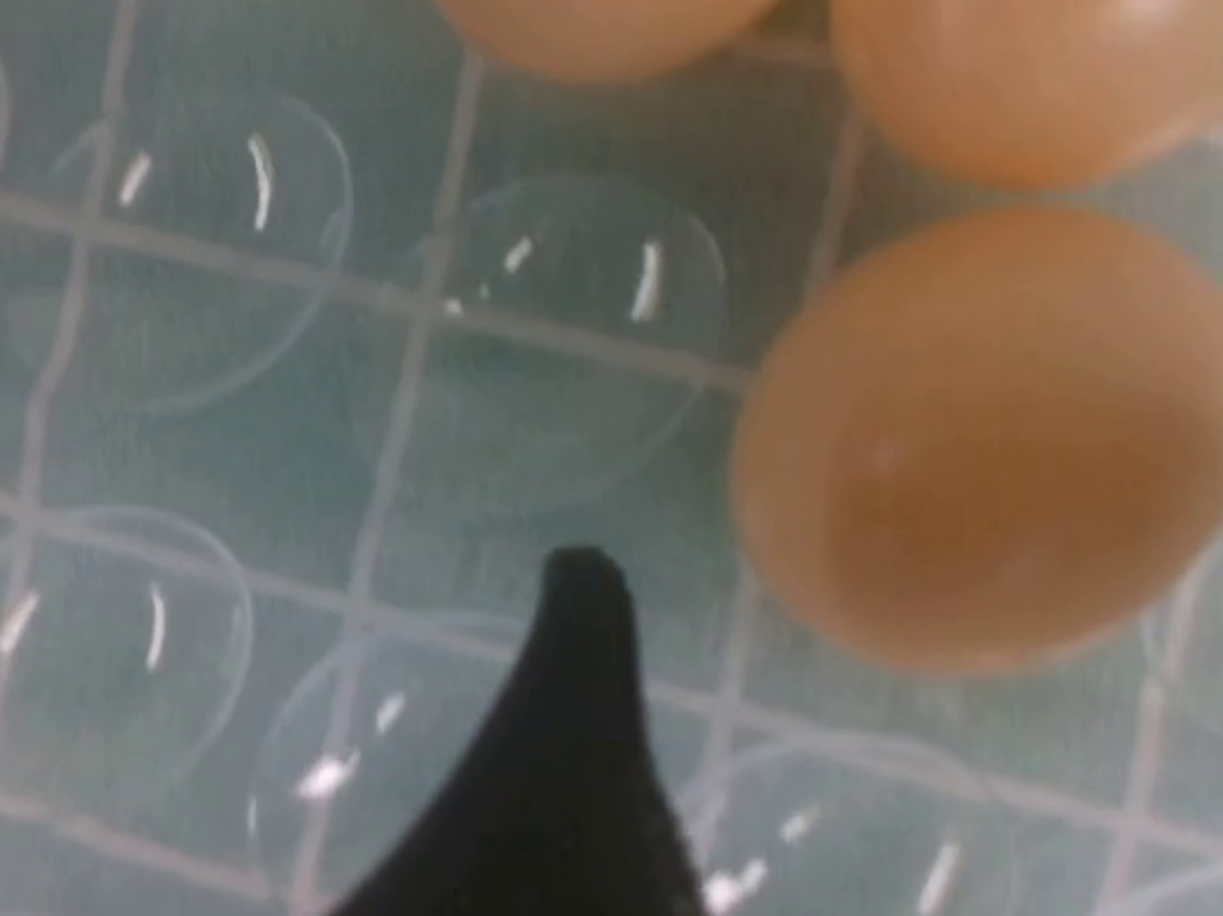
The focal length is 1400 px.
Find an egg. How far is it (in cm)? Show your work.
Location: (977, 459)
Endpoints: (976, 215), (976, 673)
Apparent size = 673 - 215 = 458 px
Actual size ~ 4.8 cm
Distance from the camera = focal length * actual size / apparent size = 1400 * 4.8 / 458 = 14.7 cm
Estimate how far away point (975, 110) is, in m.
0.148
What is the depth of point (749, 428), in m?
0.161
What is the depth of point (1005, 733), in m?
0.179
